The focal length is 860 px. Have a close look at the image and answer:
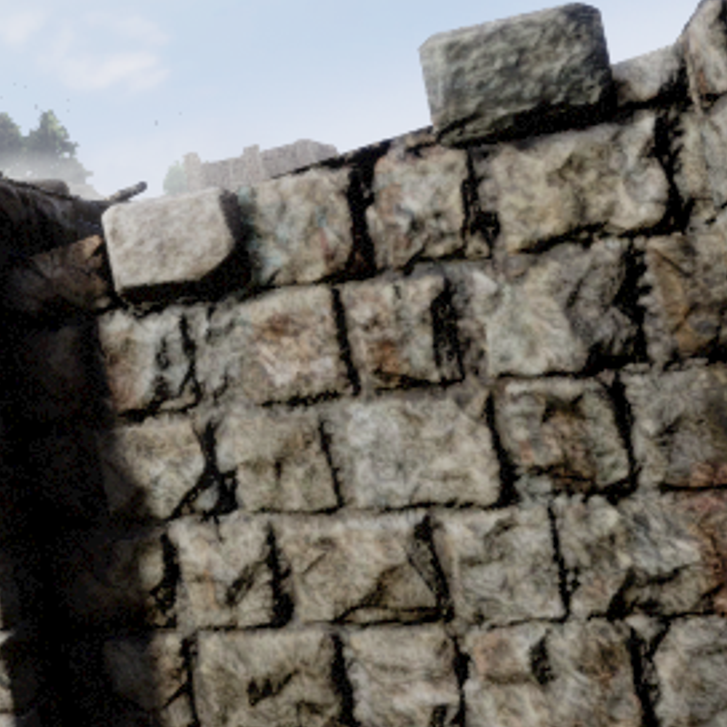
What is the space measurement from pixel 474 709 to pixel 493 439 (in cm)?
108

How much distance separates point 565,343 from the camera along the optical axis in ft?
11.1

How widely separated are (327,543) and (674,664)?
1355 millimetres

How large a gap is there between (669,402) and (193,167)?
68.0m

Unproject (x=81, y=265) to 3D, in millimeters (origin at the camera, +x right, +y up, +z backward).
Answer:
(-1272, 441, -3690)

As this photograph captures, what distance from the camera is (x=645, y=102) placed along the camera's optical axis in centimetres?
330

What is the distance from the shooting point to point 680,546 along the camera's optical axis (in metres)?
3.37

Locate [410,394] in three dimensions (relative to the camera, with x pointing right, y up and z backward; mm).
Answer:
(170, -118, -3495)

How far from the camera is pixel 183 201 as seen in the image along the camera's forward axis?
3.52 meters

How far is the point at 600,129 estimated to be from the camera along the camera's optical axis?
131 inches

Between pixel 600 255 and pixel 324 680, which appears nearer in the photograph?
pixel 600 255

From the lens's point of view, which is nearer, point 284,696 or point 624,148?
point 624,148

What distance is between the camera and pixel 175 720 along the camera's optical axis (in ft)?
12.2

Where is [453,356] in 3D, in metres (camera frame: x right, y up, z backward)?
(0.33, 0.03, -3.46)

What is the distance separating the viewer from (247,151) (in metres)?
68.3

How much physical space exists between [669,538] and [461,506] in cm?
75

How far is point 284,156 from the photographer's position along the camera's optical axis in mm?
69056

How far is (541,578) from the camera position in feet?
11.3

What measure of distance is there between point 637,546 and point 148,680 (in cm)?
212

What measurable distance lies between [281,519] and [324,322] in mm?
851

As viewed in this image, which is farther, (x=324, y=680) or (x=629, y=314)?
(x=324, y=680)
